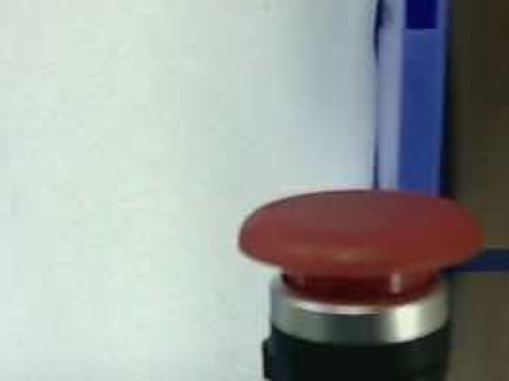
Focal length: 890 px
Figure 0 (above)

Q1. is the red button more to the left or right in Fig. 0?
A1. right

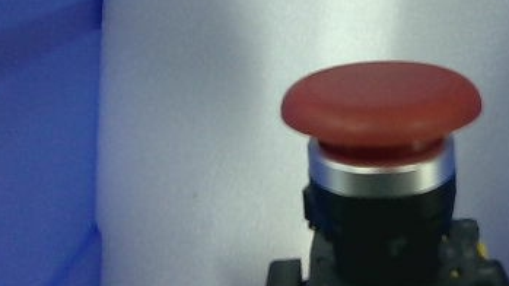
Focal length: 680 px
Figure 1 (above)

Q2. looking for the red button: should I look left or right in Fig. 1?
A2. right

